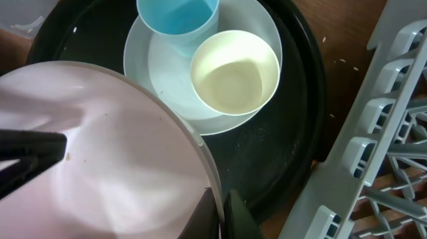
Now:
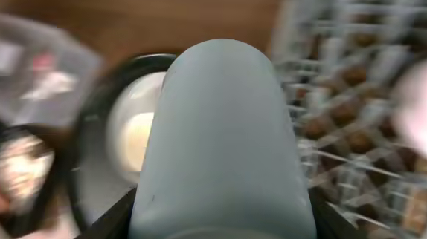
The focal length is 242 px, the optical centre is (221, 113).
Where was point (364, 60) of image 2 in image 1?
out of view
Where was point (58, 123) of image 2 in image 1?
[6, 30]
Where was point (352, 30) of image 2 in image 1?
out of view
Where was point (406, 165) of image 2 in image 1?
out of view
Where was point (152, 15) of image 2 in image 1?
out of view
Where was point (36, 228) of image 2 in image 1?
out of view
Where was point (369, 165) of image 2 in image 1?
out of view
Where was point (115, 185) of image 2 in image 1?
hidden
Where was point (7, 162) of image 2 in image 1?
out of view
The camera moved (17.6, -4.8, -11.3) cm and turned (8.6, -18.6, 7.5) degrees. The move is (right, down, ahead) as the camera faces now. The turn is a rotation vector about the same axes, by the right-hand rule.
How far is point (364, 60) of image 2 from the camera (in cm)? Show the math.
In image 1: out of view, so can't triangulate
Estimated depth ≈ 30.0 cm
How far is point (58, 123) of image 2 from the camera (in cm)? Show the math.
In image 1: (6, 30)
Lens distortion: small
Without the rotation = (6, 30) rotated by (-8.6, 18.6, -7.5) degrees = (117, 99)
Disparity in x = 117 - 58 = 59 px
Pixels from centre = 117 - 221 = -104 px
Depth = (focal length · move right - pixels from centre · move ahead) / disparity = (242 · 17.6 - (-104) · (-11.3)) / 59 = (4259.2 - 1175.2) / 59 = 3084 / 59 = 52.3 cm
